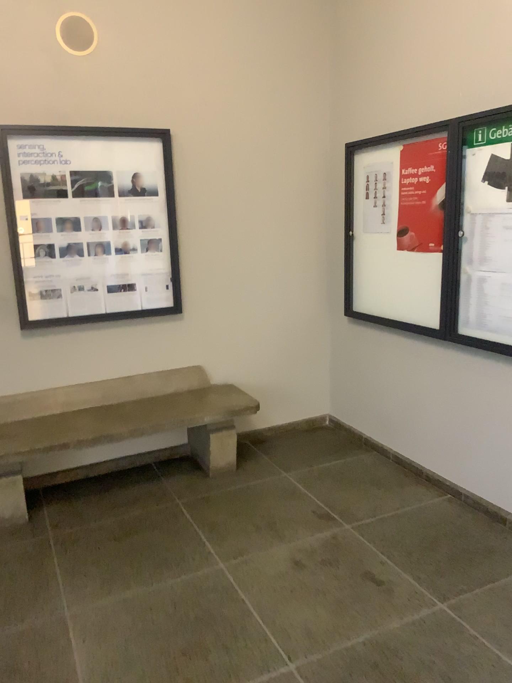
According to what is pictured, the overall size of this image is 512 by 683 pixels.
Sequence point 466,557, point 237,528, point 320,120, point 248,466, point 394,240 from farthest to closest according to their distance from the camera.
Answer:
point 320,120 > point 248,466 > point 394,240 > point 237,528 > point 466,557

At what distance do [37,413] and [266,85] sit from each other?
2.52 meters

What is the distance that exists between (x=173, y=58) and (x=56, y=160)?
3.09 feet

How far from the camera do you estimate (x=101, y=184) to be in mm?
3365

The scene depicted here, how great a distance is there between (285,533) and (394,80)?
8.40 feet

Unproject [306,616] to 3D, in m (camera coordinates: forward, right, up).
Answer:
(2.25, 0.21, -1.12)

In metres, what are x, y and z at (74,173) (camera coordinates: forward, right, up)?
(3.29, -1.04, 0.93)

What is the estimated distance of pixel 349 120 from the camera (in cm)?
369

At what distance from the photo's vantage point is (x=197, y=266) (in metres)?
3.73

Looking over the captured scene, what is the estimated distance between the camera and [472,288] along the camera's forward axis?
2.91m

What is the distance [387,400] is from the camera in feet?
12.0

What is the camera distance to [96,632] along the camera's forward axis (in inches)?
87.2

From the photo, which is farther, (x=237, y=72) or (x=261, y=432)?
(x=261, y=432)

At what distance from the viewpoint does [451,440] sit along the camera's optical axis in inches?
124

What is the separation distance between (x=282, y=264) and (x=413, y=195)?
1.08 m

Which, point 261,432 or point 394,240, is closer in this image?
point 394,240

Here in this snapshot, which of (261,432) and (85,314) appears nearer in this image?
(85,314)

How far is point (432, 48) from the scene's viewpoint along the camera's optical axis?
9.69ft

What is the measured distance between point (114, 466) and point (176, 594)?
1.36 m

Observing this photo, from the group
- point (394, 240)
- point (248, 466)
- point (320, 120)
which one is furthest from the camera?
point (320, 120)

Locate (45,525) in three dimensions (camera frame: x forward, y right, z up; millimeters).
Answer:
(3014, -1110, -1014)

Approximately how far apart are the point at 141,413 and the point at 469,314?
1.92 m

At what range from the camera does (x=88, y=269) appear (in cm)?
342
